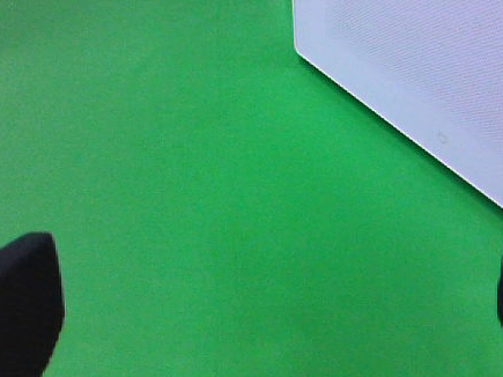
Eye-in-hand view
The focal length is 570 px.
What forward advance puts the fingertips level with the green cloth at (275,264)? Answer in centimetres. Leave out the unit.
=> 25.0
